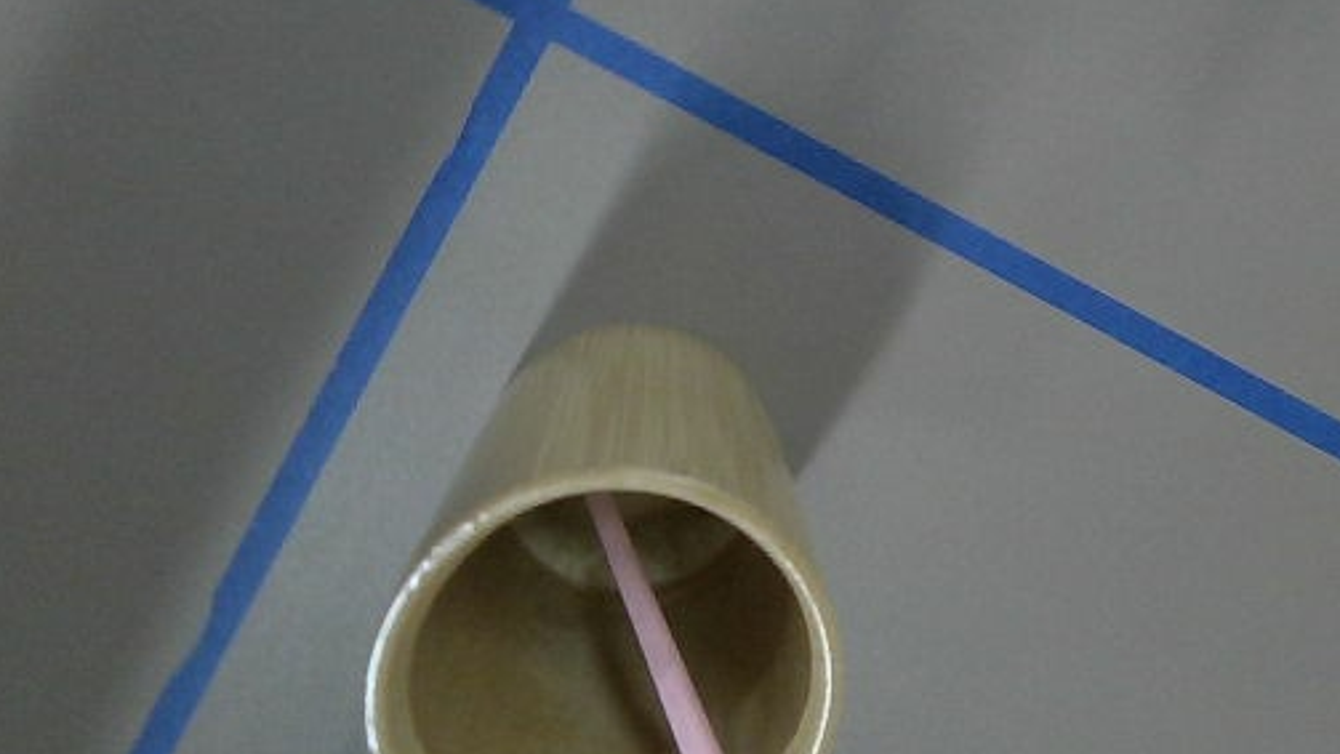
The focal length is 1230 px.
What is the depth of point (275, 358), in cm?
32.1
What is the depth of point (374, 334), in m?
0.323
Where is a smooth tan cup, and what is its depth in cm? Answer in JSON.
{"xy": [520, 736], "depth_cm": 25.1}
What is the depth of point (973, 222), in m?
0.338
